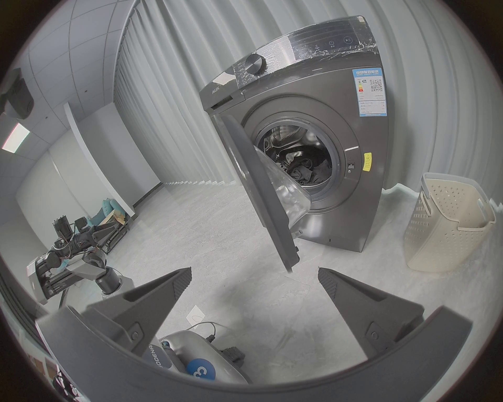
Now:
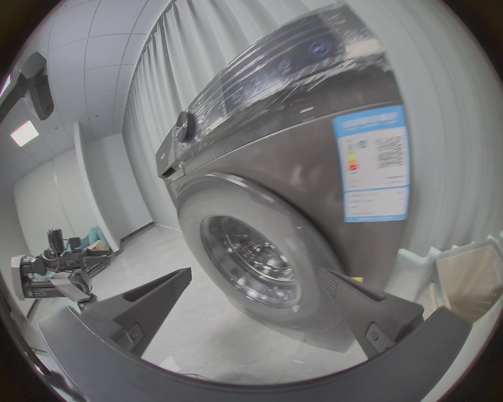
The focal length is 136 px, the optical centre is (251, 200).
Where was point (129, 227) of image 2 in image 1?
[138, 192]
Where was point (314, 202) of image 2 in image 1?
[344, 107]
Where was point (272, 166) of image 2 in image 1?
[323, 88]
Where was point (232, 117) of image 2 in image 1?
[301, 61]
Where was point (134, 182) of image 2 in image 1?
[136, 147]
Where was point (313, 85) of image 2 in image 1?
[345, 55]
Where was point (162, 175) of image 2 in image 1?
[210, 108]
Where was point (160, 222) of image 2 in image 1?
[170, 180]
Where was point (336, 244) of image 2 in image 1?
[355, 130]
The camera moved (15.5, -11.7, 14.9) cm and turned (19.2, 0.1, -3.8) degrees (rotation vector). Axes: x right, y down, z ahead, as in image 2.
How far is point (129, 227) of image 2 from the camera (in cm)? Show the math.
In image 1: (138, 192)
Lens distortion: too large to triangulate
Depth by eye ~ 259.2 cm
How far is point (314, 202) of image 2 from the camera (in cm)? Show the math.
In image 1: (344, 107)
Lens distortion: too large to triangulate
Depth by eye ~ 14.9 cm
